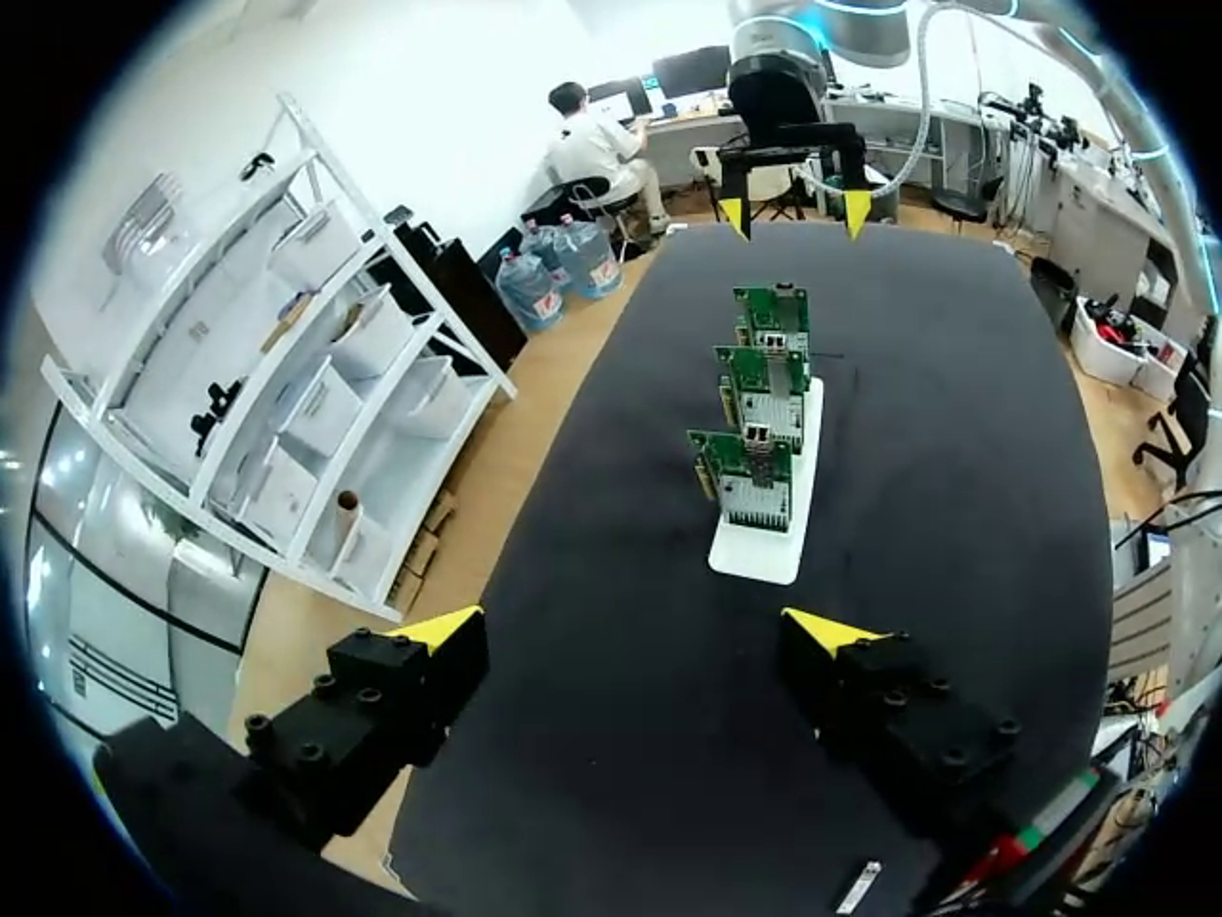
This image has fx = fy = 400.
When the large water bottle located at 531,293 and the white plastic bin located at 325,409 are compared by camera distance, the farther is the large water bottle.
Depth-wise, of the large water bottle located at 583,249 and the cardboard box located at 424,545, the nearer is the cardboard box.
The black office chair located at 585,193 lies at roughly 185.5 cm from the camera.
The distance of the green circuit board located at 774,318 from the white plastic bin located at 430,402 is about 144.5 cm.
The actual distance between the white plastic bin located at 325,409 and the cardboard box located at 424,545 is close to 66.4 cm.
